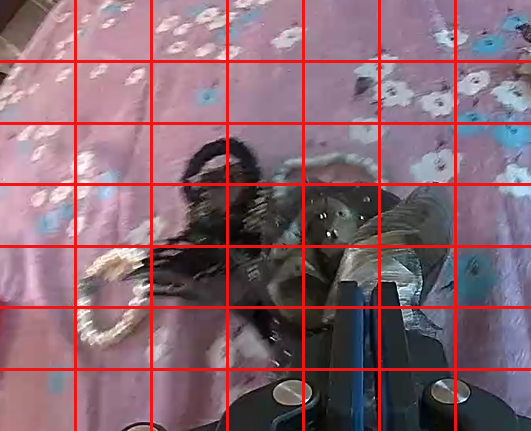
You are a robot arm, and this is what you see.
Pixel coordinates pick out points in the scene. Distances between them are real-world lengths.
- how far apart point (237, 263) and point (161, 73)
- 25.0 cm
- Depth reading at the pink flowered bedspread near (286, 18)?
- 36.9 cm
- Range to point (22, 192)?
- 44.5 cm
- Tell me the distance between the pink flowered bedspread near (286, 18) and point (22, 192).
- 30.5 cm
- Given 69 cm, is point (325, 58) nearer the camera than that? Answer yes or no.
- yes
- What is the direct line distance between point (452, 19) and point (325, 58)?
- 9.2 cm
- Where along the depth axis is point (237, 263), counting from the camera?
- 23.4 cm
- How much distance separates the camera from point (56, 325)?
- 32.5 cm
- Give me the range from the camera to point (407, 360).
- 8.9 cm
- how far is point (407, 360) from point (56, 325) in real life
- 30.2 cm
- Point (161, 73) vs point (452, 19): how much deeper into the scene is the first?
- 13.5 cm
